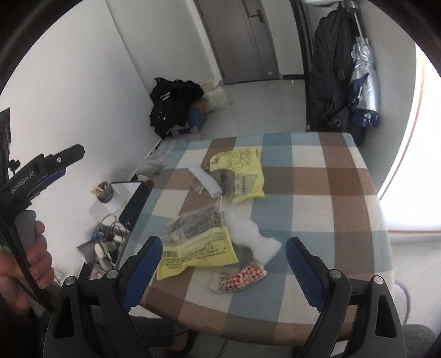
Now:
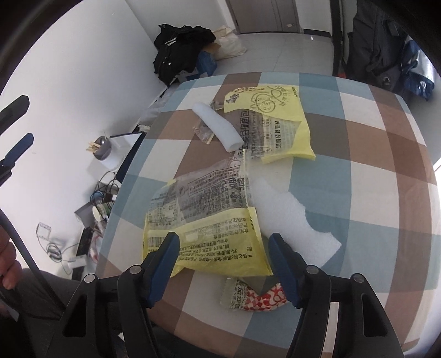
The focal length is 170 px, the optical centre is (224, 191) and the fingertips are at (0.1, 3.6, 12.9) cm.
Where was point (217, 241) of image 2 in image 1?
[206, 246]
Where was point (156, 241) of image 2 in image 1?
[167, 253]
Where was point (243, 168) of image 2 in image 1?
[221, 206]
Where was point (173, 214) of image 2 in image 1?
[179, 236]
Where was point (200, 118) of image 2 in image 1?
[194, 175]
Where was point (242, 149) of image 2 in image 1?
[220, 195]
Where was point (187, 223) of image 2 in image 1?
[188, 240]
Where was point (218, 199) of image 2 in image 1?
[207, 224]
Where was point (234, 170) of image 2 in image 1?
[215, 208]
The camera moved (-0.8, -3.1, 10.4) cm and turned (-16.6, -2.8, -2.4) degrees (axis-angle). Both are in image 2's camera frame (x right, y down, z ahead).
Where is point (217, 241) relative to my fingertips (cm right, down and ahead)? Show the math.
Same point in image 1: (206, 246)
Lens distortion: small
Without the rotation = (206, 246) rotated by (16.6, 2.8, 2.4) degrees = (214, 194)
Shift in y = 194 - 241 = -47 px
Pixels from centre = 194 - 191 = 3 px
Depth = (focal length × move down - pixels from centre × move ahead) / shift = (170 × (-3.1) - 3 × 10.4) / (-47) = (-527 - 31.2) / (-47) = -558.2 / (-47) = 11.9 cm
Right of the camera = (x - centre x) × depth / focal length = (217 - 224) × 11.9 / 170 = -0.5 cm
Down from the camera = (y - centre y) × depth / focal length = (241 - 191) × 11.9 / 170 = 3.5 cm
Offset = (right, down, depth) - fingertips = (-0.5, 3.5, 11.9) - (0.1, 3.6, 12.9) = (-0.6, -0.1, -1.0) cm
Would closing now pinch that exact spot? yes
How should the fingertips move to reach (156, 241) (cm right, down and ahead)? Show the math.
Same point in image 1: (167, 253)
Lens distortion: small
Without the rotation = (167, 253) rotated by (16.6, 2.8, 2.4) degrees = (178, 199)
Shift in y = 199 - 241 = -42 px
Pixels from centre = 199 - 191 = 8 px
Depth = (focal length × move down - pixels from centre × move ahead) / shift = (170 × (-3.1) - 8 × 10.4) / (-42) = (-527 - 83.2) / (-42) = -610.2 / (-42) = 14.5 cm
Right of the camera ≈ -6.4 cm
Down from the camera ≈ 4.7 cm
Offset = (right, down, depth) - fingertips = (-6.4, 4.7, 14.5) - (0.1, 3.6, 12.9) = (-6.5, 1.1, 1.6) cm
Would closing now pinch that exact spot? no
